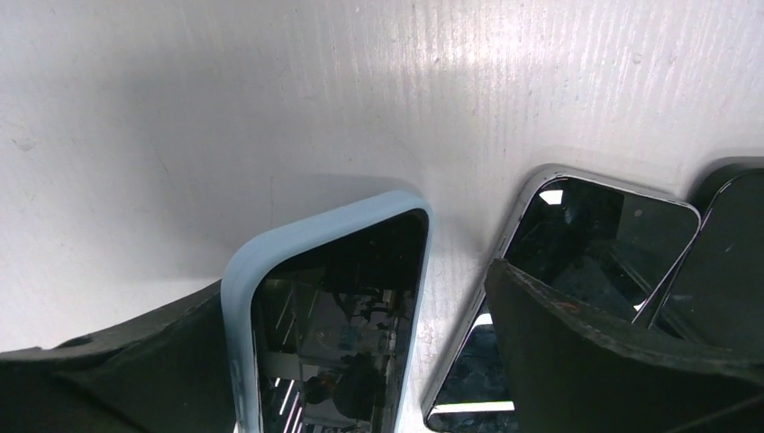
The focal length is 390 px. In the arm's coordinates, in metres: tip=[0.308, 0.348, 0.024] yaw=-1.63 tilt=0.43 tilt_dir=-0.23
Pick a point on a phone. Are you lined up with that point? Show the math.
Phone: at (322, 279)
Where the gripper would land: (374, 259)
Offset right in the image ≈ -0.018 m
Offset up in the image ≈ 0.010 m (measured in the arm's xy plane; from this camera angle, the point appears below the landing spot)
Image right, in the arm's axes = (cos(yaw), sin(yaw)) = (cos(-1.63), sin(-1.63)) = (-0.059, -0.998)
Image up, in the arm's axes = (-sin(yaw), cos(yaw)) = (0.998, -0.059)
Move = offset right × image right + offset up × image up = -0.018 × (-0.059, -0.998) + 0.010 × (0.998, -0.059) = (0.011, 0.017) m
New position = tip + move = (0.308, 0.348) + (0.011, 0.017) = (0.319, 0.365) m
Length of the move = √(0.011² + 0.017²) = 0.02025 m
Lined up (within 0.02 m)? 0.02025 ≥ 0.02, so no
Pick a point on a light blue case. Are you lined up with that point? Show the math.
Light blue case: at (295, 238)
Where the gripper would land: (374, 259)
Offset right in the image ≈ -0.025 m
Offset up in the image ≈ 0.023 m
Image right, in the arm's axes = (cos(yaw), sin(yaw)) = (cos(-1.63), sin(-1.63)) = (-0.059, -0.998)
Image up, in the arm's axes = (-sin(yaw), cos(yaw)) = (0.998, -0.059)
Move = offset right × image right + offset up × image up = -0.025 × (-0.059, -0.998) + 0.023 × (0.998, -0.059) = (0.024, 0.024) m
New position = tip + move = (0.308, 0.348) + (0.024, 0.024) = (0.332, 0.372) m
Length of the move = √(0.024² + 0.024²) = 0.034 m
Lined up (within 0.02 m)? 0.034 ≥ 0.02, so no
